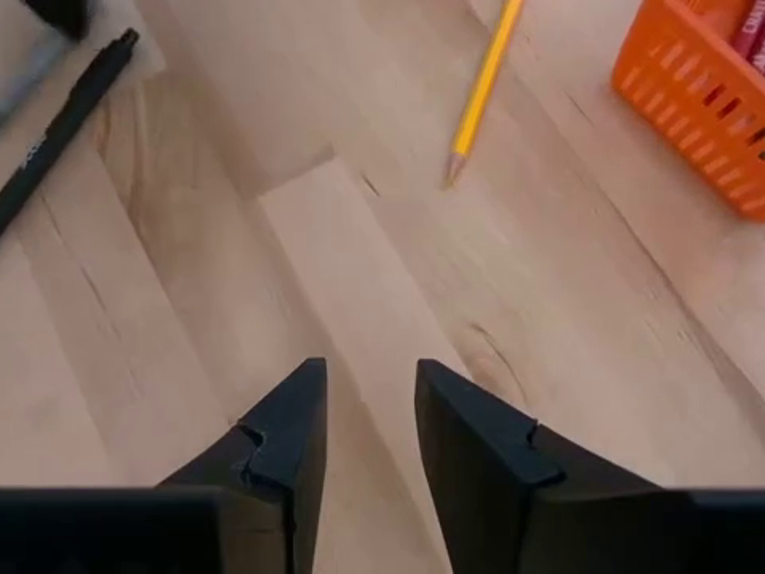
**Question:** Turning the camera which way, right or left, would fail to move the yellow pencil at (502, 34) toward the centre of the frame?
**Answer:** left

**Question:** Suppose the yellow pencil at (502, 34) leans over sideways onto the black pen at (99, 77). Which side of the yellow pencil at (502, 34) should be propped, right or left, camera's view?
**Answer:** left

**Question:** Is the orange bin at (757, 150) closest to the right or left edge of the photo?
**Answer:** right

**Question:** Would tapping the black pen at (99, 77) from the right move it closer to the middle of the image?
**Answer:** no

